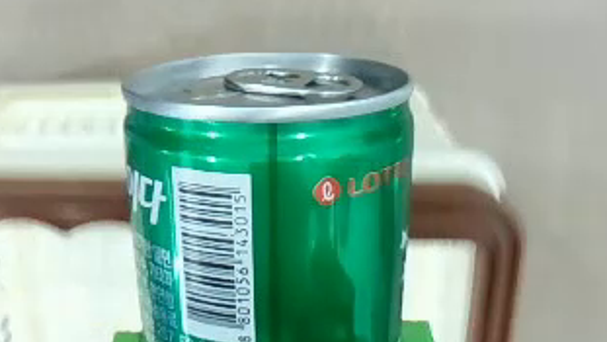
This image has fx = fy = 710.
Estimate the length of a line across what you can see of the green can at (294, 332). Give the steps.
Real size ≈ 4.7 cm
Edges: (140, 338), (400, 329)
Apparent size = √((400 − 140)² + (338 − 329)²) = 260 px
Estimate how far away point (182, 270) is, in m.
0.114
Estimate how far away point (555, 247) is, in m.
0.394
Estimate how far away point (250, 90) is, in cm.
11.5
